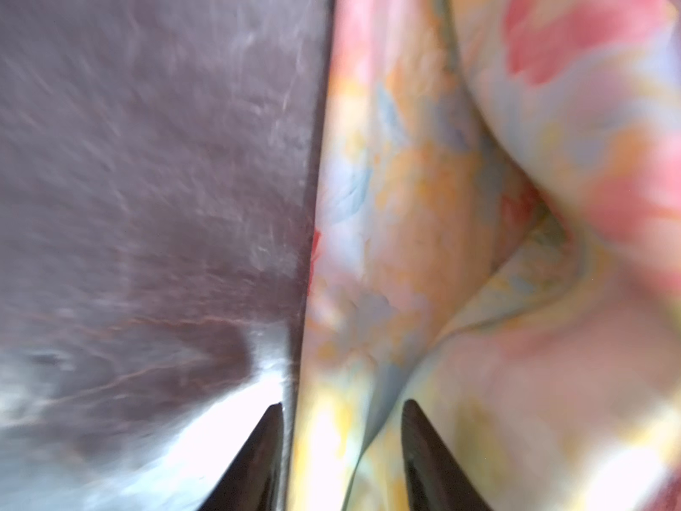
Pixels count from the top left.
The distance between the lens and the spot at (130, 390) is 8.8 cm.
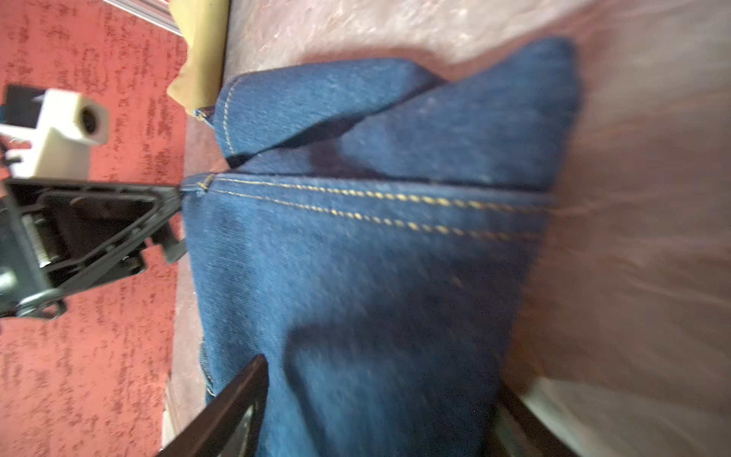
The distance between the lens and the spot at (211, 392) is 14.2 cm.
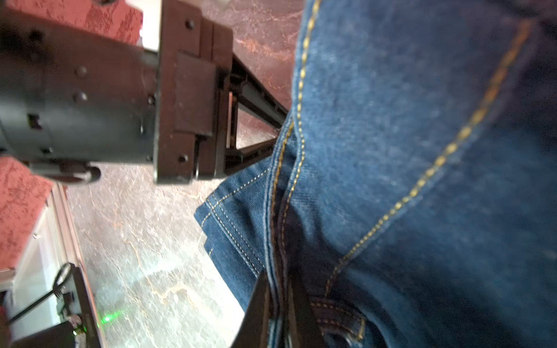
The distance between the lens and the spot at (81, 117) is 7.4 cm.
